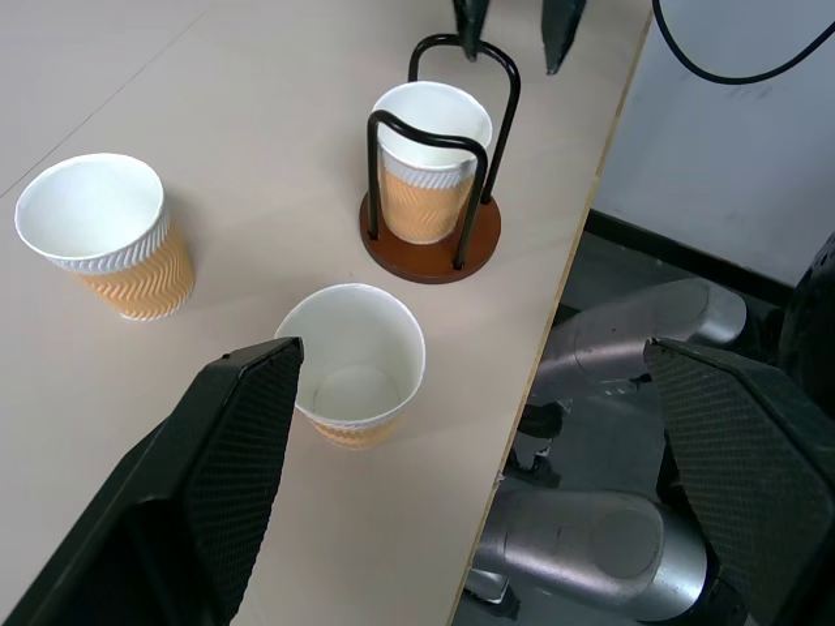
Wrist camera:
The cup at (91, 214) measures 7 cm across.
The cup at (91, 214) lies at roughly 30 cm from the camera.
